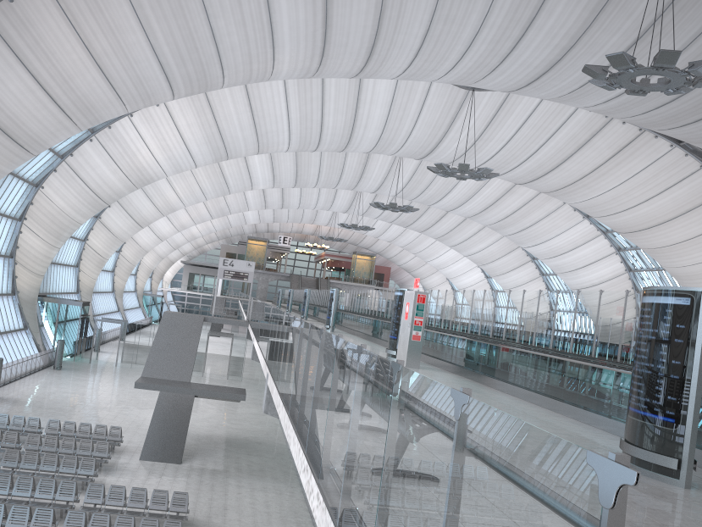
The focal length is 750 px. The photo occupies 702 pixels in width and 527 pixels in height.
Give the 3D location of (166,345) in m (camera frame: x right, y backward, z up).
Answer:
(-6.94, -27.91, -3.07)

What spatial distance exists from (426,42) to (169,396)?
1739 cm

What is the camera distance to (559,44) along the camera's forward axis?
29.6 metres

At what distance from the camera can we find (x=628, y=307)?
13.7 meters

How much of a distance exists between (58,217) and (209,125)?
427 inches

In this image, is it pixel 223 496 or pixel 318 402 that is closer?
pixel 318 402

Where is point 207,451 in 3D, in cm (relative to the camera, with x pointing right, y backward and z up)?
(-548, -2836, -718)

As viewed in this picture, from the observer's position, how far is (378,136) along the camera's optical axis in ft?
157

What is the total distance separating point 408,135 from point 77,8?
26.3m

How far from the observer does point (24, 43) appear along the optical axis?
24.8m

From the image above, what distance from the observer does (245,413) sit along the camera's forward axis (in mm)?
38475

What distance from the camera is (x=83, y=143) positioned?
41.8 m

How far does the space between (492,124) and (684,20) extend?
18.4 metres

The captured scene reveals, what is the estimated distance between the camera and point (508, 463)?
1.96 meters

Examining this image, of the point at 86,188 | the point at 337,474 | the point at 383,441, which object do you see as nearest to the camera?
the point at 383,441

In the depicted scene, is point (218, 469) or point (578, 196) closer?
point (218, 469)

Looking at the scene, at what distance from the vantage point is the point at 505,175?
52689 mm

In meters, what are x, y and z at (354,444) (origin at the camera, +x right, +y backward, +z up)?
(0.02, -4.11, -0.99)

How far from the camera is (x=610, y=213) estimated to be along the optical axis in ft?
172

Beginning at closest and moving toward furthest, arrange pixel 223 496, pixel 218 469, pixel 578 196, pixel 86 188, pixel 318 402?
pixel 318 402, pixel 223 496, pixel 218 469, pixel 86 188, pixel 578 196

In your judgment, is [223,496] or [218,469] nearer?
[223,496]

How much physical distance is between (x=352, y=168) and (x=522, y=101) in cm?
2259

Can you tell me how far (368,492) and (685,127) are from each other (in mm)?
35621
